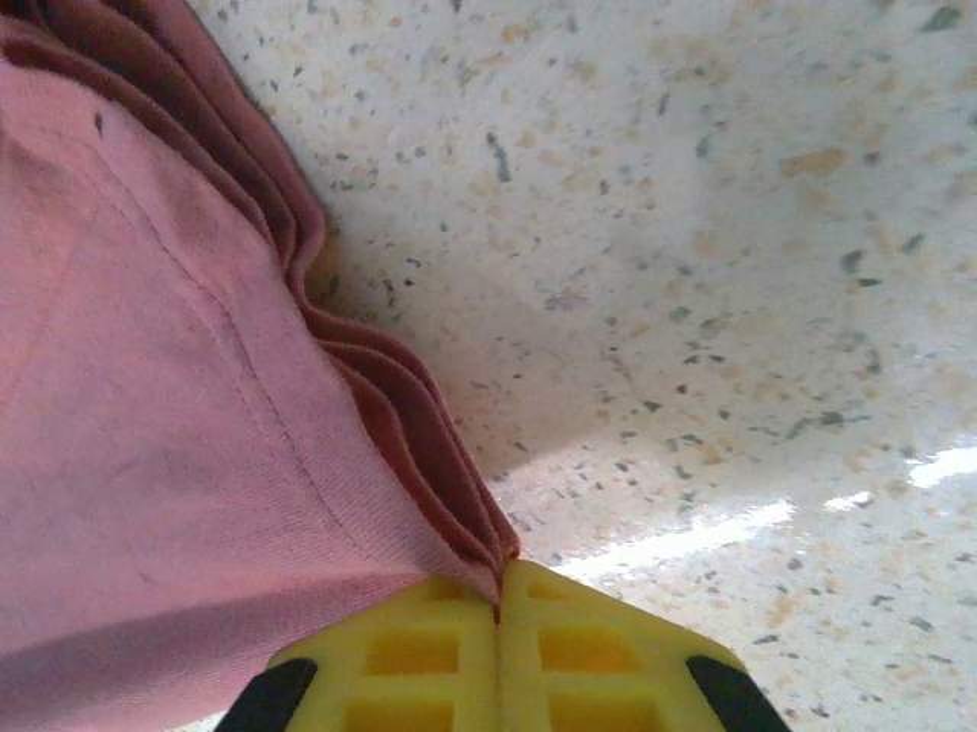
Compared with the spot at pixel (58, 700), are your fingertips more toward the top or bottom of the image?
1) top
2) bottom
1

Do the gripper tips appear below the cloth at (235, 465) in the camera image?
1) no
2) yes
2

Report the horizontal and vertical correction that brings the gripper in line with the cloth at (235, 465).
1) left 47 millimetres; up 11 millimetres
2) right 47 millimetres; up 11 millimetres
1

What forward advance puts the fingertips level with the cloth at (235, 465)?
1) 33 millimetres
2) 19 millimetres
2

